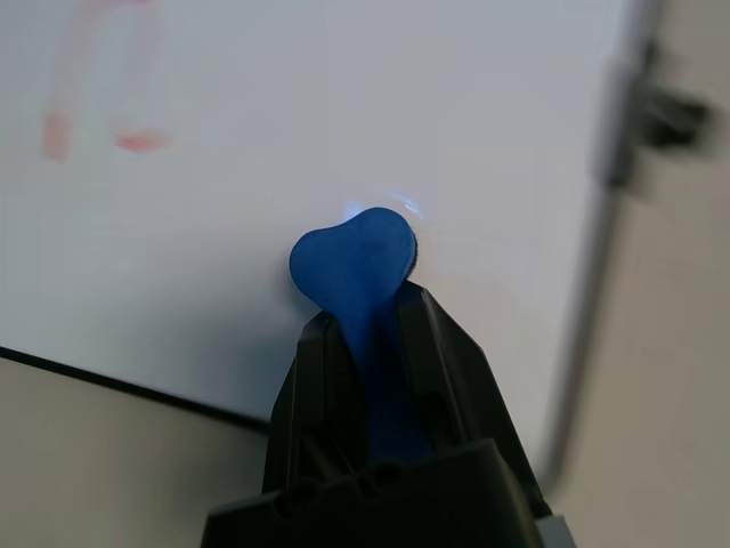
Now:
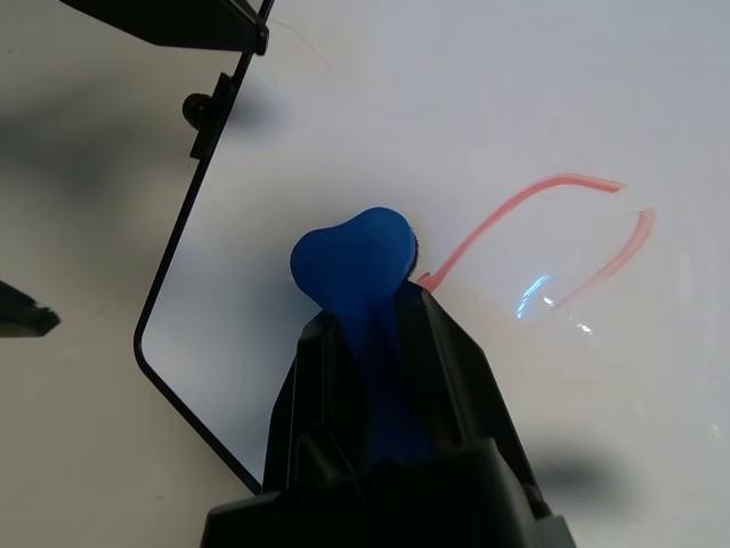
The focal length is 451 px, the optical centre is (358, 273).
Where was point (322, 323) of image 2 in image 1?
on the gripper
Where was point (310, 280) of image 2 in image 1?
moved
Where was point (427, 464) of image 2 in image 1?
on the gripper
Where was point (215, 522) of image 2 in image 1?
on the gripper
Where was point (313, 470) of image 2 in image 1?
on the gripper
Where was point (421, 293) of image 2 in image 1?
on the gripper
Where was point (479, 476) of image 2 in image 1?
on the gripper
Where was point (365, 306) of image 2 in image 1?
moved
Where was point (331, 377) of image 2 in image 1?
on the gripper
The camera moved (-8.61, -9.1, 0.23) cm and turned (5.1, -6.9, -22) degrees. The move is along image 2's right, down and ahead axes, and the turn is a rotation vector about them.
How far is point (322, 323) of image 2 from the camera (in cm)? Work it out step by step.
Same point in image 1: it moves with the camera, so can't triangulate
Depth by eye ≈ 11.5 cm
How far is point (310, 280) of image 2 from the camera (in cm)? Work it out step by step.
Same point in image 1: it moved, so can't triangulate
Depth by eye ≈ 12.3 cm
